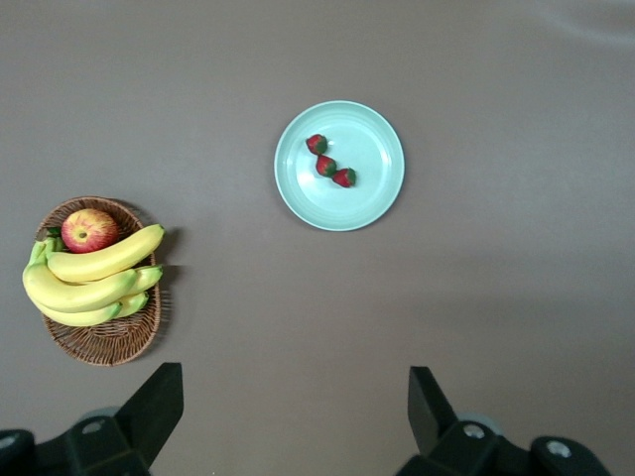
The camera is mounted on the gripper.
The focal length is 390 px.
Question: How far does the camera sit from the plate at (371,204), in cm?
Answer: 60.3

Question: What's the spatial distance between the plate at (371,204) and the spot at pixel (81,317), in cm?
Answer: 46.7

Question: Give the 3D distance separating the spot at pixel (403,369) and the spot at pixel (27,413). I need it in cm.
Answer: 66.5

